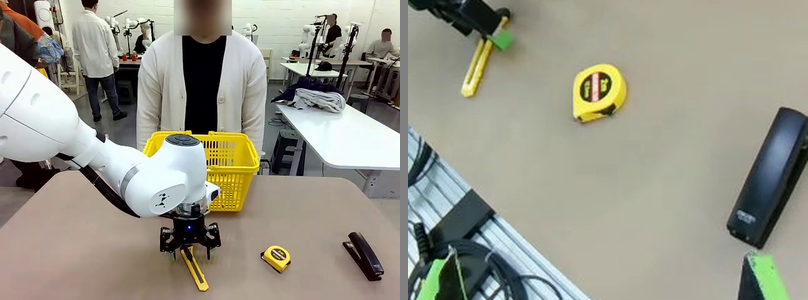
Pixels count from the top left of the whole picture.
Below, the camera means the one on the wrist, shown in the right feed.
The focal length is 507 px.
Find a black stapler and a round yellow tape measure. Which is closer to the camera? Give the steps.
Black stapler: at (773, 176), depth: about 38.9 cm
Round yellow tape measure: at (596, 93), depth: about 54.5 cm
Comparison: 38.9 < 54.5
Closer to the camera: black stapler
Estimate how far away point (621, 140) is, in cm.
52.7
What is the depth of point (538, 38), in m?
0.660
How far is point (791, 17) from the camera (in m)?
0.499
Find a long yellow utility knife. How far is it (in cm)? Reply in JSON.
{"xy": [480, 67], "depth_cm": 67.8}
